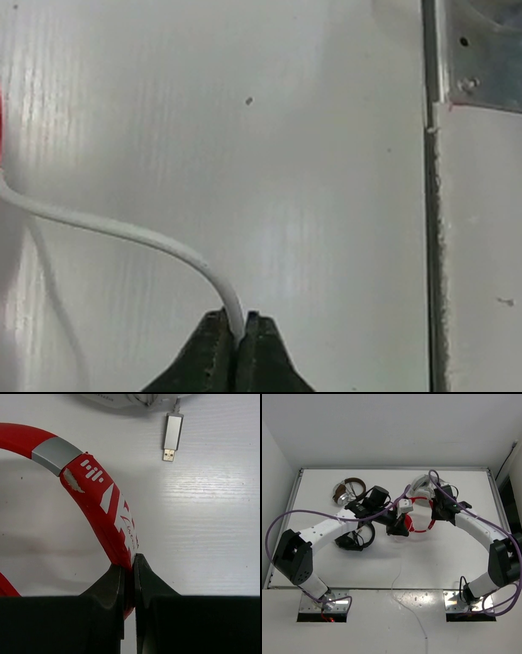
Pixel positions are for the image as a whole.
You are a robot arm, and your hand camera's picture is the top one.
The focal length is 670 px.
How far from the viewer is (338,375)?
350 mm

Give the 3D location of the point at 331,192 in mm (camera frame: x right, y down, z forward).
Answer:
(40, -1, 379)

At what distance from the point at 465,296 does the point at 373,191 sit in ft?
0.266

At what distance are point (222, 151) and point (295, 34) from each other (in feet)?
0.290

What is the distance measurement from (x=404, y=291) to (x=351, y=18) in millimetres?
169

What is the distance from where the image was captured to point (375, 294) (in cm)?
37.0

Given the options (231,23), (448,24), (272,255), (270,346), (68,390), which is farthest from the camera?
(448,24)

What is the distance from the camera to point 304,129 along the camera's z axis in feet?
1.261

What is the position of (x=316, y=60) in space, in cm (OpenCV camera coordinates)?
(3.3, -7.9, 39.9)

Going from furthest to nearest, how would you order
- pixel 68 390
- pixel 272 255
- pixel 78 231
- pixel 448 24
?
pixel 448 24, pixel 272 255, pixel 78 231, pixel 68 390

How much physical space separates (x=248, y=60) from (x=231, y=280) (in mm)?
127

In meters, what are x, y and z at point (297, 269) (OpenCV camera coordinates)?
(0.020, 0.040, 0.360)

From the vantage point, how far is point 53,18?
35.7 cm

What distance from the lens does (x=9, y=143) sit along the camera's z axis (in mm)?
333

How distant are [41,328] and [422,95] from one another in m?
0.261

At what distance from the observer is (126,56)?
1.193ft

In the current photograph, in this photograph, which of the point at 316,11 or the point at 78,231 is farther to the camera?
the point at 316,11

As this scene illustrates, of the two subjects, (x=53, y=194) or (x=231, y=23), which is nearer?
(x=53, y=194)

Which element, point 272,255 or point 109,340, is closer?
point 109,340

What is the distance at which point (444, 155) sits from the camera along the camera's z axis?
0.402 meters

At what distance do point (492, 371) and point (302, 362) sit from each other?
115 millimetres

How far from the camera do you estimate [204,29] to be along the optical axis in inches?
15.05

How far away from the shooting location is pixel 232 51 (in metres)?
0.384
